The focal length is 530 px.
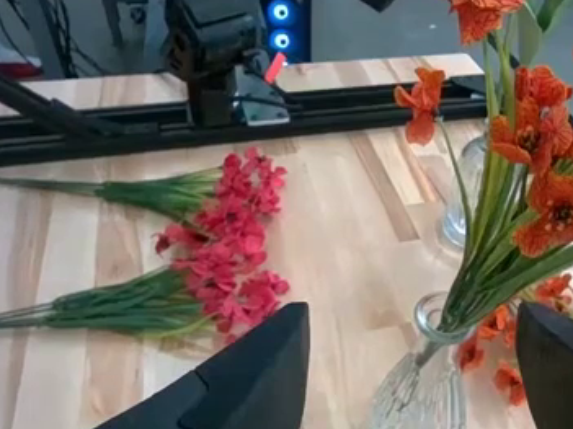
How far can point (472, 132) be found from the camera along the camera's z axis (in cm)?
65.4

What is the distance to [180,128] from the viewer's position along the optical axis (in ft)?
2.124

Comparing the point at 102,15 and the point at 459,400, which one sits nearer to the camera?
the point at 459,400

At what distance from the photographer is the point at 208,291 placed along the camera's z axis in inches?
18.11

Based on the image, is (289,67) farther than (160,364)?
Yes

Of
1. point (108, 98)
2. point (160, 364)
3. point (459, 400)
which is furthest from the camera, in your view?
point (108, 98)

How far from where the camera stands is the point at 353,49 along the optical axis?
2.691m

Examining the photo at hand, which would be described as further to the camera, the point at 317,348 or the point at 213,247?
the point at 213,247

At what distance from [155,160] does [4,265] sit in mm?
188

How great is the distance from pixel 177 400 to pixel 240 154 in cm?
57.5

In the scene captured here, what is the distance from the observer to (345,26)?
289.8cm

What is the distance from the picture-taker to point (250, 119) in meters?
0.648

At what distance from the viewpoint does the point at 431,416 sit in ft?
1.031

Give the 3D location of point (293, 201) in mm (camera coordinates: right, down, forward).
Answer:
(9, -13, 570)

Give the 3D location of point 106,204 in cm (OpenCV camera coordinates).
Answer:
(-17.9, -0.9, 57.9)

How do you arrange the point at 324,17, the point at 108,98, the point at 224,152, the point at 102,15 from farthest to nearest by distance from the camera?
1. the point at 324,17
2. the point at 102,15
3. the point at 108,98
4. the point at 224,152

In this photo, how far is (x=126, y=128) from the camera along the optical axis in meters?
0.639

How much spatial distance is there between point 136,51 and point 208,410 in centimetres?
272.3

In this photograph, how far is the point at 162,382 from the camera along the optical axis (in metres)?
0.418

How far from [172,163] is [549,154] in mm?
515

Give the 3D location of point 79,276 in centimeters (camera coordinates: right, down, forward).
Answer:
(-18.1, 5.6, 50.4)

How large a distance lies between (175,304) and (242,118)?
0.886 ft

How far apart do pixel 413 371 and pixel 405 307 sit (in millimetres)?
158
